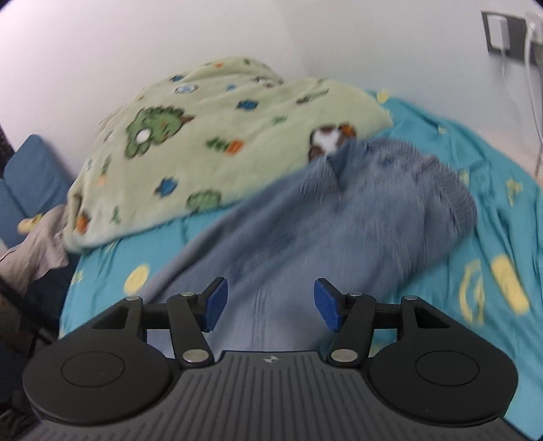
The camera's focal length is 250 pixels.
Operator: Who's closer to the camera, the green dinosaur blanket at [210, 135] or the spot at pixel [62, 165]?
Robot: the green dinosaur blanket at [210, 135]
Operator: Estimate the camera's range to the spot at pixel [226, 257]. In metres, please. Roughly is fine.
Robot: about 0.28 metres
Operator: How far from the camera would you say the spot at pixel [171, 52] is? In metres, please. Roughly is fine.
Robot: about 0.83 metres
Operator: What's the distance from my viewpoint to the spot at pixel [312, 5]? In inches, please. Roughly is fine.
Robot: about 25 inches
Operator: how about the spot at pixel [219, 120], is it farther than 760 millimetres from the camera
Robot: no
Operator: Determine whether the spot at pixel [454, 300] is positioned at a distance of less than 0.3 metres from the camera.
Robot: yes
